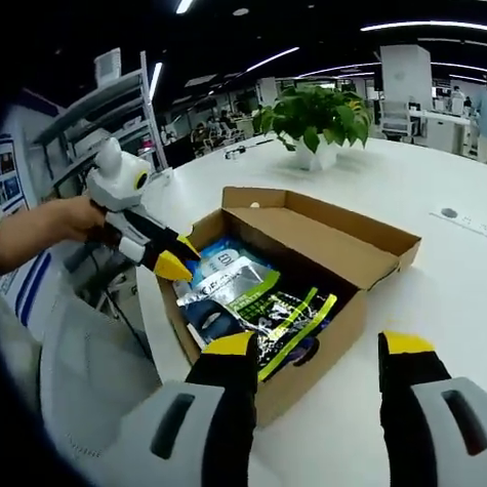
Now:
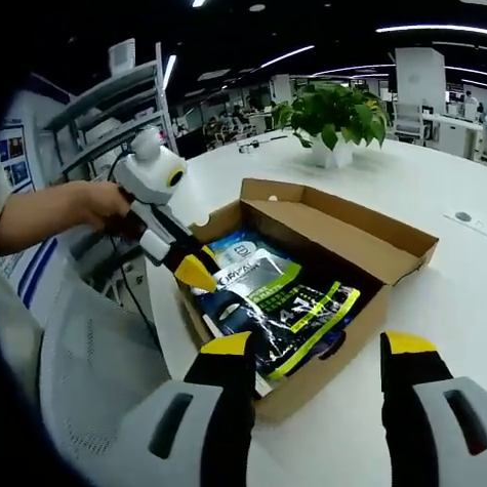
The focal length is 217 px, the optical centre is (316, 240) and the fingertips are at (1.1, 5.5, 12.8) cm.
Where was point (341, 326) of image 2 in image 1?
[316, 332]
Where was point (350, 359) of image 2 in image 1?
[330, 364]
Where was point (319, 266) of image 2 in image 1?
[297, 272]
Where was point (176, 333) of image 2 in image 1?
[166, 342]
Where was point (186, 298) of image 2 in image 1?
[171, 310]
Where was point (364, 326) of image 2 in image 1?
[341, 331]
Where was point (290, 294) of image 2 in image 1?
[268, 302]
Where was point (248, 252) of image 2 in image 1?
[231, 261]
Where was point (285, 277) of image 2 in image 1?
[264, 284]
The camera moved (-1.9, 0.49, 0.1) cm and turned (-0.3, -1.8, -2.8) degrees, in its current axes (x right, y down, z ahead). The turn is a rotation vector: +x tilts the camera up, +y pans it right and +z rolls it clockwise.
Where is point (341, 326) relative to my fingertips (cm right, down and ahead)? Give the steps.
Same point in image 1: (316, 332)
Lens distortion: too large to triangulate
Depth ≈ 17.9 cm
Right of the camera ≈ 2.2 cm
Down from the camera ≈ 7.6 cm
Offset = (right, down, depth) − fingertips = (2.2, 7.6, 17.9) − (1.1, 5.5, 12.8) = (1.1, 2.1, 5.1) cm
Between the fingers? no
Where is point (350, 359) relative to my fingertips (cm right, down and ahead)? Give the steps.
Same point in image 1: (330, 364)
Lens distortion: too large to triangulate
Depth ≈ 19.9 cm
Right of the camera ≈ 3.5 cm
Down from the camera ≈ 12.4 cm
Offset = (right, down, depth) − fingertips = (3.5, 12.4, 19.9) − (1.1, 5.5, 12.8) = (2.4, 6.9, 7.1) cm
Between the fingers? no
